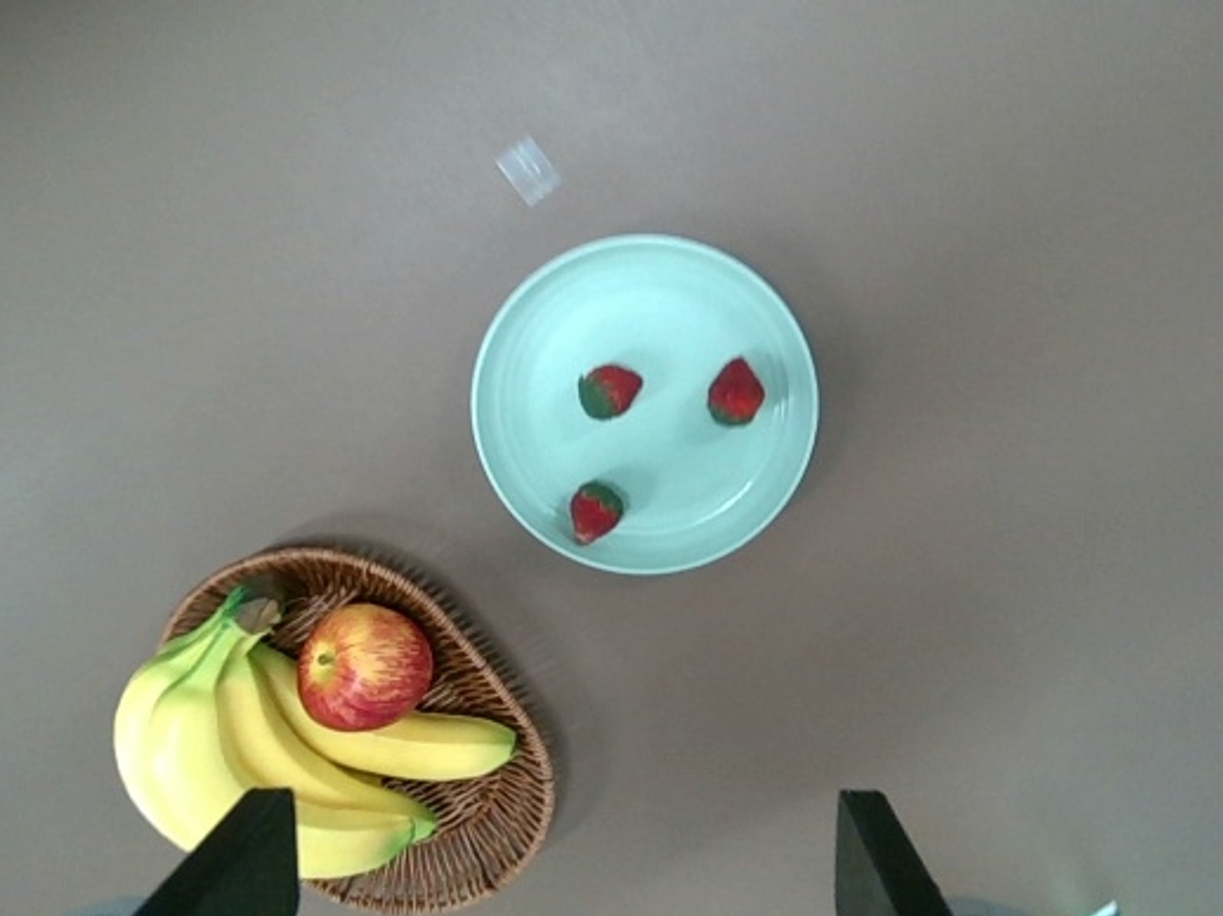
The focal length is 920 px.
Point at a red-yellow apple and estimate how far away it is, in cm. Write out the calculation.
Pixel: (364, 669)
Edges: (298, 666), (433, 666)
Span in the image = 433 - 298 = 135 px
True span ≈ 7.8 cm
Depth = focal length * true span / span in the image = 920 * 7.8 / 135 = 53.2 cm
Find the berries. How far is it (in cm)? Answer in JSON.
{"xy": [600, 511], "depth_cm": 53.1}
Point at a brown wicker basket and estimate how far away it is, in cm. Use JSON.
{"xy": [487, 834], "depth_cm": 62.0}
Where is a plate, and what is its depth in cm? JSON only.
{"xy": [657, 301], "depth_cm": 52.2}
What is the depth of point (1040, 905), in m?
0.650
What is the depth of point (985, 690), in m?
0.600
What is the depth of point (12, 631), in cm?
58.8
